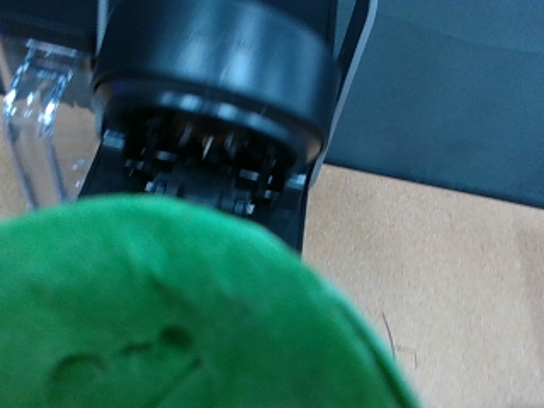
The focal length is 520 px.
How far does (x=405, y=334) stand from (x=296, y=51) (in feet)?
1.439

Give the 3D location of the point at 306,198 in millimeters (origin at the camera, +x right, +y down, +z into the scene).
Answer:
(15, -3, 296)

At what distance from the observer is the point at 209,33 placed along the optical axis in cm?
18.8

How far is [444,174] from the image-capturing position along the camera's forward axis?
0.708 meters

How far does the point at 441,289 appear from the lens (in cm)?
61.1

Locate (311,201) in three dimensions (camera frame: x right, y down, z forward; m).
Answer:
(0.039, -0.003, 0.642)

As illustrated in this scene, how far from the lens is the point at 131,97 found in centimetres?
20.1

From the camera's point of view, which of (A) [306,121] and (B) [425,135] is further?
(B) [425,135]

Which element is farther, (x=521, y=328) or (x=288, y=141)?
(x=521, y=328)

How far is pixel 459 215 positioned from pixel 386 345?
22.2cm

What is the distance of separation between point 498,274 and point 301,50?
53.0cm

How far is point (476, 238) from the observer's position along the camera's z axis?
0.666 metres

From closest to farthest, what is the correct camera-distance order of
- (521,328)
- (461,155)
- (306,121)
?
(306,121)
(521,328)
(461,155)

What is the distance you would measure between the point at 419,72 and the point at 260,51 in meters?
0.446

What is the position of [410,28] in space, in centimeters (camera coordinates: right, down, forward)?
(13.8, -18.7, 55.8)

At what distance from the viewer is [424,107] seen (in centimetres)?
63.1

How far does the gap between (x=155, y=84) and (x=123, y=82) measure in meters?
0.016

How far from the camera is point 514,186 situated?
725 millimetres

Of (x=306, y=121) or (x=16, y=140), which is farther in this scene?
(x=16, y=140)

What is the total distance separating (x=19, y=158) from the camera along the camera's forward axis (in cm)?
31.3

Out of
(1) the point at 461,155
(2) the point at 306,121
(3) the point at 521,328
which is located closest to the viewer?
(2) the point at 306,121

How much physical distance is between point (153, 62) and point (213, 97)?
0.081 feet

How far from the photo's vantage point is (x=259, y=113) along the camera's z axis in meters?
0.197
